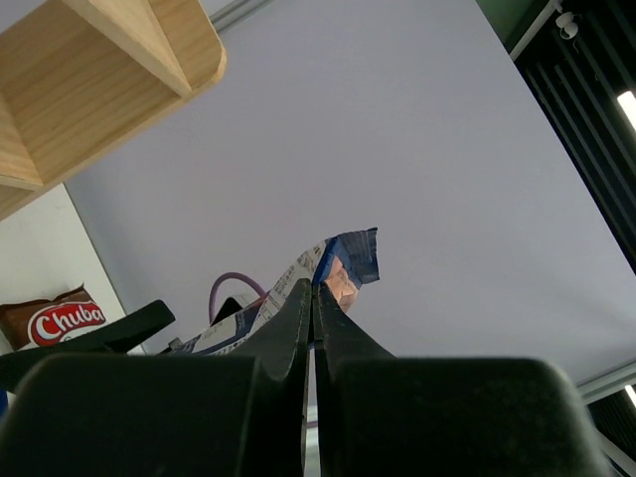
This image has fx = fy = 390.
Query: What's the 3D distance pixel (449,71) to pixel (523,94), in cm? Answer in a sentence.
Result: In the real scene, pixel (449,71) and pixel (523,94) are separated by 15.1 cm, point to point.
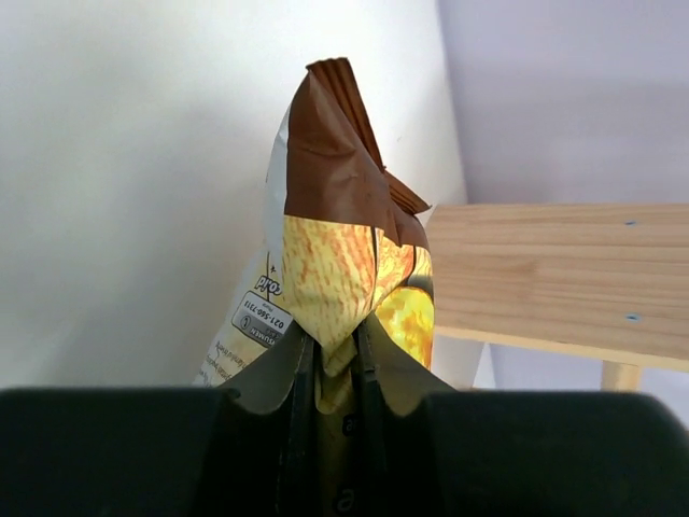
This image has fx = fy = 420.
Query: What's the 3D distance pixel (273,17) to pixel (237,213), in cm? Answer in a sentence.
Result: In the real scene, pixel (273,17) and pixel (237,213) are separated by 12.5 cm, point to point.
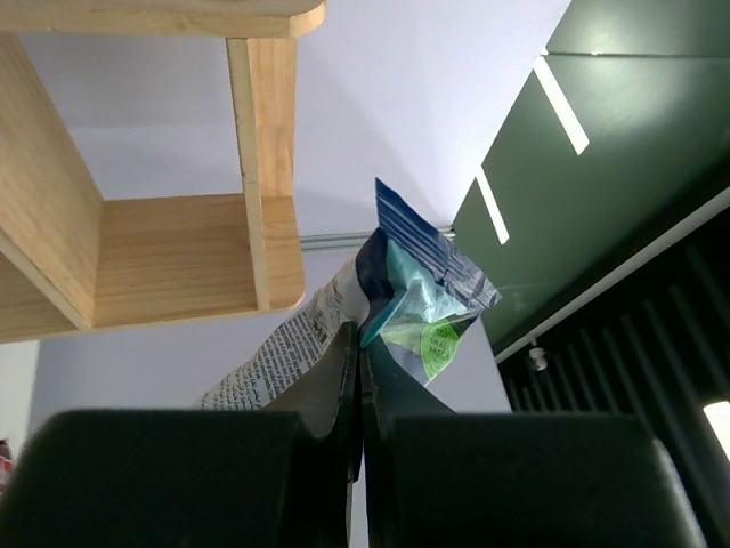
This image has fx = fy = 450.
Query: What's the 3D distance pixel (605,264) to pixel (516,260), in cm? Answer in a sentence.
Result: In the real scene, pixel (605,264) and pixel (516,260) are separated by 46.6 cm, point to point.
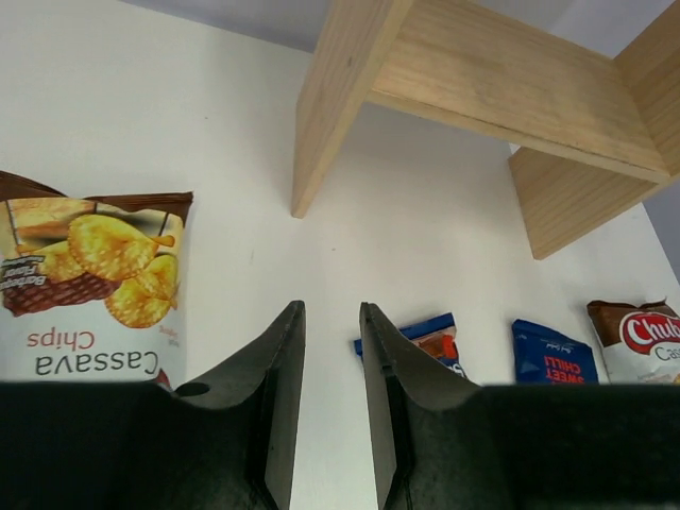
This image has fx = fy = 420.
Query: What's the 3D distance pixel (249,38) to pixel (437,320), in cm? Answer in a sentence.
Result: In the real scene, pixel (249,38) and pixel (437,320) are separated by 51.1 cm, point to point.
